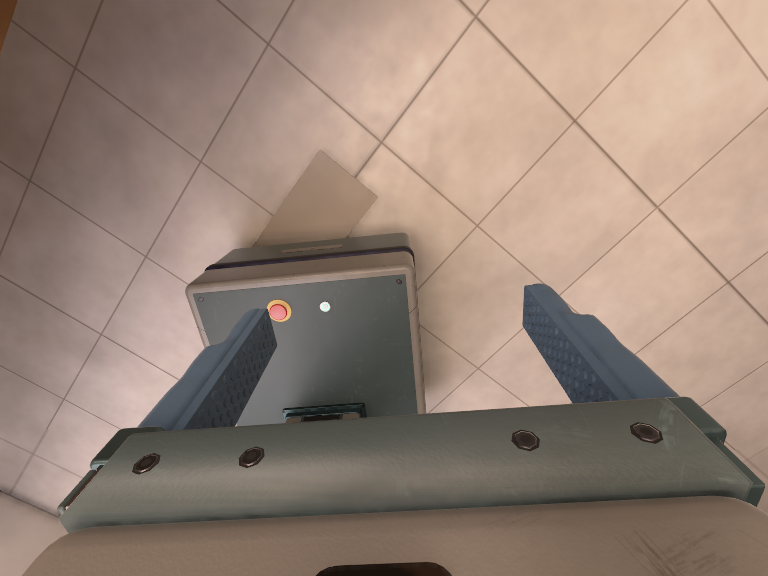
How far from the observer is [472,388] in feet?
3.591

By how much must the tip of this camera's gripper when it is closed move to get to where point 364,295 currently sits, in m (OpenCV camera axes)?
(-0.042, 0.002, 0.533)

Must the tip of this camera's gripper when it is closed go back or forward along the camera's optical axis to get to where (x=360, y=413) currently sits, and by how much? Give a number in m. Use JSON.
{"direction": "forward", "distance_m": 0.622}

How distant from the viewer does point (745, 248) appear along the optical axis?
91.0cm

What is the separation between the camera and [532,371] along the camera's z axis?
1066 millimetres

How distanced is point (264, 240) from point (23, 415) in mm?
1030

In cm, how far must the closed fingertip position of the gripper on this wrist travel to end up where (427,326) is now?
86.5

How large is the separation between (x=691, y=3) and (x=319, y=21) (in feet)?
2.401

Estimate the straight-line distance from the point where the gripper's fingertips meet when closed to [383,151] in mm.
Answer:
751

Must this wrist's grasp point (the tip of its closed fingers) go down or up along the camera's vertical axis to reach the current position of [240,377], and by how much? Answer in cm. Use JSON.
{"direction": "down", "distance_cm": 1.9}

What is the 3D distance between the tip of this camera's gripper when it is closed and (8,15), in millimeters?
247

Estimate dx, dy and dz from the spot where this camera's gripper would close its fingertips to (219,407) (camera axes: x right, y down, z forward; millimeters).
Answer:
(-56, 24, -49)

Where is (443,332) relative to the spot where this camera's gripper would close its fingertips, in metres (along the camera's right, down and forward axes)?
(0.160, 0.111, 0.859)

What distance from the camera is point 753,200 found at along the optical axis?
86.4cm

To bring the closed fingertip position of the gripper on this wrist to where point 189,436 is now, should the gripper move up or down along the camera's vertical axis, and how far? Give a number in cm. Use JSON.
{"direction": "down", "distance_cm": 1.8}

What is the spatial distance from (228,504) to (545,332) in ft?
0.372

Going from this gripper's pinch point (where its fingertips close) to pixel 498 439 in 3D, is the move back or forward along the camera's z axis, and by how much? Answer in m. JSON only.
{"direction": "back", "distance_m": 0.097}

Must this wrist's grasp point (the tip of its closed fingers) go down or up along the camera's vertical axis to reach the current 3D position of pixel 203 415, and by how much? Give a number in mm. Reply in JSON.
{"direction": "down", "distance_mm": 24}

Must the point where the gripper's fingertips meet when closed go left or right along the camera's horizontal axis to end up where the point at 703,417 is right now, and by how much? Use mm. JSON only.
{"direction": "right", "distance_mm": 64}

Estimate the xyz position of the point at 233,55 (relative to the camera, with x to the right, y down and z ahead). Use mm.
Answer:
(-315, -487, 773)
